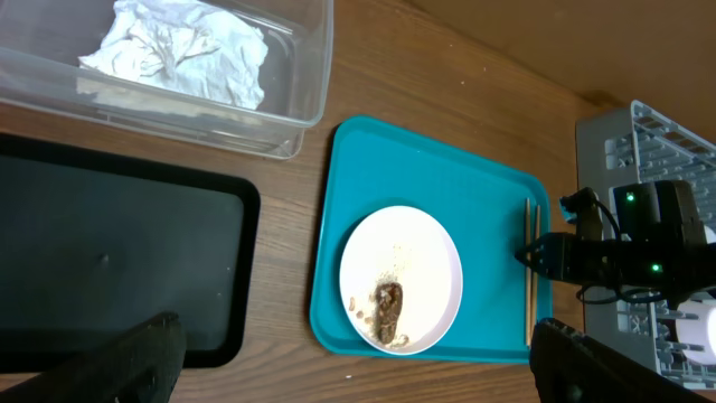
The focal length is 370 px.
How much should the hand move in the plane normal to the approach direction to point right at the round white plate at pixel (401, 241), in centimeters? right by 5.5 cm / down by 18.7 cm
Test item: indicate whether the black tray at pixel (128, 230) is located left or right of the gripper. left
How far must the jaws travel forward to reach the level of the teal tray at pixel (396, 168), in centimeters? approx. 41.3 cm
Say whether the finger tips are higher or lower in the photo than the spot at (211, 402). higher
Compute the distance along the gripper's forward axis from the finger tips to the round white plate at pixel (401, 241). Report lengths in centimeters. approx. 34.2 cm
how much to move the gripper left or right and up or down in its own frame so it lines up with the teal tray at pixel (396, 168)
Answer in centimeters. right by 5.2 cm / down by 11.1 cm
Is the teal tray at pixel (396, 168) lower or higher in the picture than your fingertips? higher
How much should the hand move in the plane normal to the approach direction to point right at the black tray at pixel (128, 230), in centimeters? left by 22.8 cm / down by 10.9 cm
